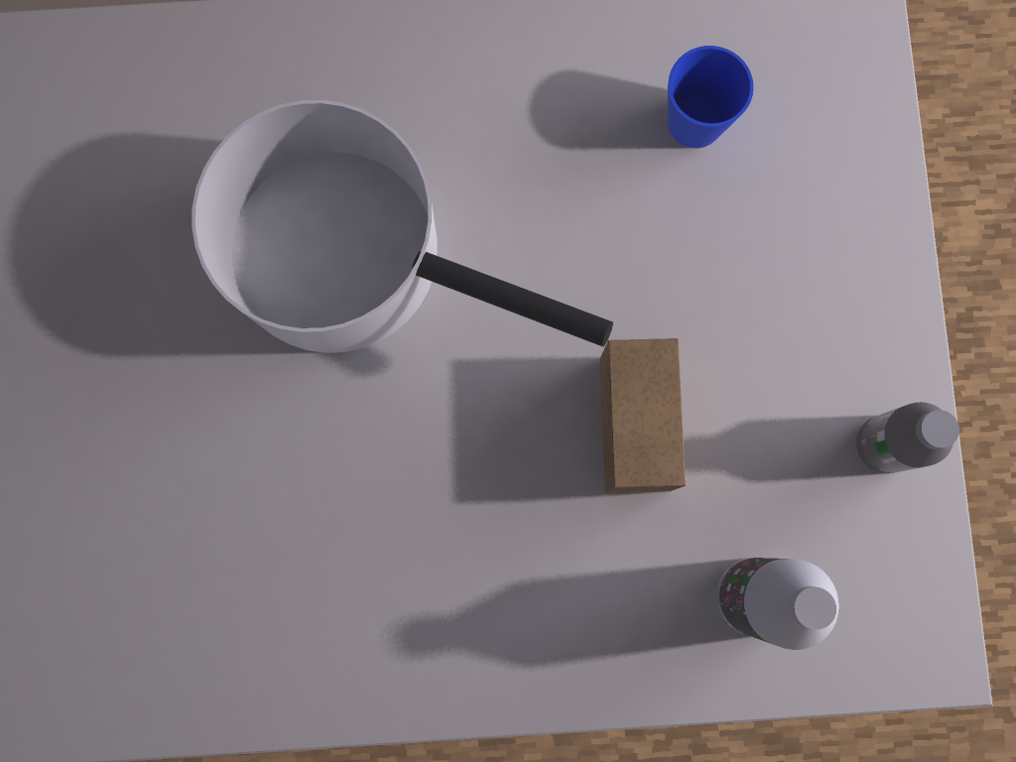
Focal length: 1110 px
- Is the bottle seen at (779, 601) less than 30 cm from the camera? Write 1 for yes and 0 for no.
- 0
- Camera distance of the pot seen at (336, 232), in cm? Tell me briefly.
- Looks like 103.9 cm.
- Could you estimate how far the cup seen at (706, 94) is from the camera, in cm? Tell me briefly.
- The cup seen at (706, 94) sits about 105.1 cm away.
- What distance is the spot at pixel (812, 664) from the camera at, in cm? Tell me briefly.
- About 98.4 cm.
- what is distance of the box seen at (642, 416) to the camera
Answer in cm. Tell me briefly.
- Roughly 92.4 cm from the viewpoint.
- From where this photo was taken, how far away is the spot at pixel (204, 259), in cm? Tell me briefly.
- I'd estimate 92.7 cm.
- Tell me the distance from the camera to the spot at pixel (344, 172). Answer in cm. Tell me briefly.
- The camera is 104.8 cm from the spot at pixel (344, 172).
